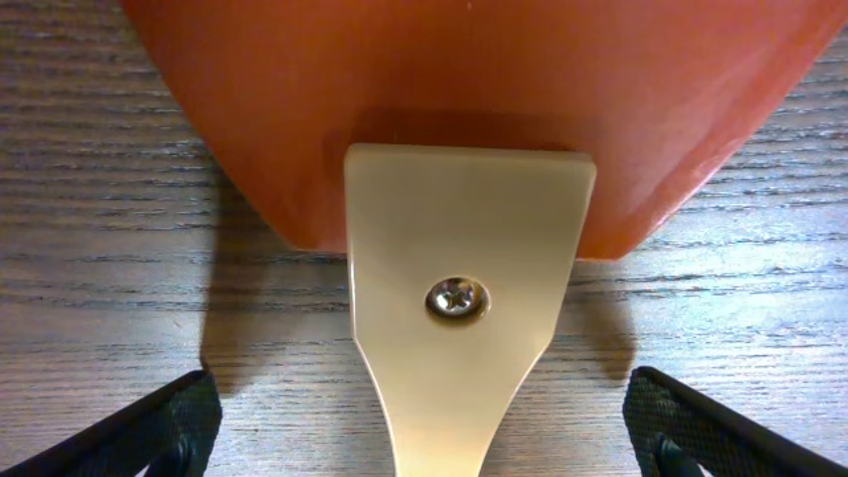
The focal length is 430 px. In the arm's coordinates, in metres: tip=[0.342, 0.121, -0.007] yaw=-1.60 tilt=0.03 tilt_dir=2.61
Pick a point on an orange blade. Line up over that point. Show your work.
Orange blade: pixel (463, 107)
Going straight down, the gripper lands at: (421, 391)
Offset right in the image: about 0.005 m
Offset up in the image: about 0.063 m
Image right, in the arm's axes = (cos(yaw), sin(yaw)) = (cos(-1.60), sin(-1.60)) = (-0.029, -1.000)
Image up, in the arm's axes = (-sin(yaw), cos(yaw)) = (1.000, -0.029)
Move = offset right * image right + offset up * image up = 0.005 * (-0.029, -1.000) + 0.063 * (1.000, -0.029) = (0.063, -0.007) m
Target = tip + move = (0.342, 0.121) + (0.063, -0.007) = (0.405, 0.114) m
Distance to move = sqrt(0.063^2 + (-0.007)^2) = 0.063 m
Lined up already (within 0.02 m)? 0.063 >= 0.02, so no
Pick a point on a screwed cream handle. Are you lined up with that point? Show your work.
Screwed cream handle: pixel (463, 265)
Going straight down, the gripper lands at: (421, 391)
Offset right in the image: about 0.006 m
Offset up in the image: about 0.041 m
Image right, in the arm's axes = (cos(yaw), sin(yaw)) = (cos(-1.60), sin(-1.60)) = (-0.029, -1.000)
Image up, in the arm's axes = (-sin(yaw), cos(yaw)) = (1.000, -0.029)
Move = offset right * image right + offset up * image up = 0.006 * (-0.029, -1.000) + 0.041 * (1.000, -0.029) = (0.041, -0.007) m
Target = tip + move = (0.342, 0.121) + (0.041, -0.007) = (0.383, 0.114) m
Distance to move = sqrt(0.041^2 + (-0.007)^2) = 0.042 m
Lined up (within 0.02 m)? 0.042 >= 0.02, so no
